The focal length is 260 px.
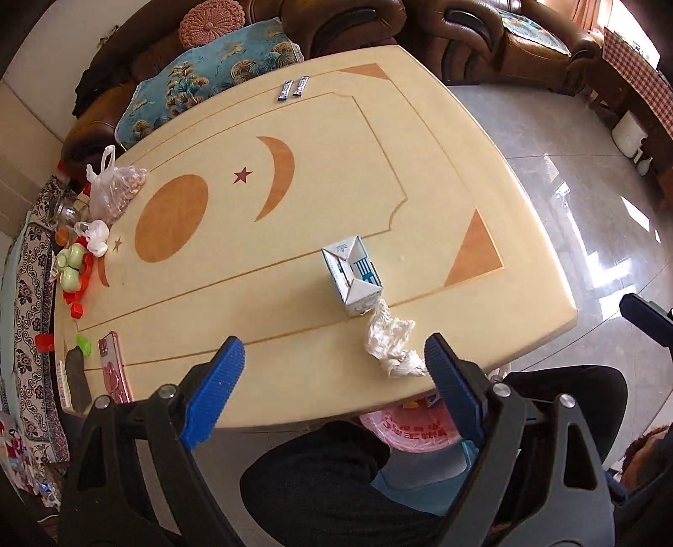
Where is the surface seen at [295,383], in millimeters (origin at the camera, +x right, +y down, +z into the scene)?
(-53, 146, 307)

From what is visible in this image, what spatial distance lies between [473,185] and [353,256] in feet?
0.817

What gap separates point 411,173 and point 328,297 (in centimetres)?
22.8

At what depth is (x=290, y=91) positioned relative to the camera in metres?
0.487

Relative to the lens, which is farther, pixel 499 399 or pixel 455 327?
pixel 455 327

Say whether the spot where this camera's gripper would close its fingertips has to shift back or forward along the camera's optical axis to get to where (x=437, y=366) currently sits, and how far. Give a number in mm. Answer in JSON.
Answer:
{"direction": "back", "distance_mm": 32}

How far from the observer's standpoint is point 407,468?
0.611 meters

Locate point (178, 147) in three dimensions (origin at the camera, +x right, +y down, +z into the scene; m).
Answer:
(-0.391, -0.302, 0.497)

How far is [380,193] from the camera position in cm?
36.9

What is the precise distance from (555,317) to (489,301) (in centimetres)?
12.3

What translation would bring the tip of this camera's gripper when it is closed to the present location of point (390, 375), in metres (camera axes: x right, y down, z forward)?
(0.060, 0.083, 0.138)

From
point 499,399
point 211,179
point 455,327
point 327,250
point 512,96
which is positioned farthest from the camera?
point 512,96

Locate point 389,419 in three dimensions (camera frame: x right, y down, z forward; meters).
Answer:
(0.121, 0.343, 0.518)

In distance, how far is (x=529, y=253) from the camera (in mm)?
307

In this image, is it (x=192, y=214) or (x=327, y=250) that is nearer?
(x=327, y=250)

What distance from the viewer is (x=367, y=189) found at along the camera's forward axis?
37.5 centimetres

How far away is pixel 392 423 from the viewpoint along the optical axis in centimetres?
50.3

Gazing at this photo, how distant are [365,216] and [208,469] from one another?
1086 mm

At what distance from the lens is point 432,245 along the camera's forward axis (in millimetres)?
335

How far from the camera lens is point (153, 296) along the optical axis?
1.249 ft

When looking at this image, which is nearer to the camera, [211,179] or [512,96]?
[211,179]

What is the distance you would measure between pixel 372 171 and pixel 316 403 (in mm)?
343

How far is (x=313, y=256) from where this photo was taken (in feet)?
1.164

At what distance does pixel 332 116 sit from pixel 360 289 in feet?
1.211

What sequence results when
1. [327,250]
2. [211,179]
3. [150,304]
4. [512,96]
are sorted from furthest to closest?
[512,96] → [211,179] → [150,304] → [327,250]

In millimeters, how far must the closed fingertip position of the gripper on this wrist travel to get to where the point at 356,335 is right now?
192

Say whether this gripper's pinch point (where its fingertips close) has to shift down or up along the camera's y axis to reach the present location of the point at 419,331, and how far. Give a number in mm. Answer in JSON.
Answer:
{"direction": "down", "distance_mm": 41}
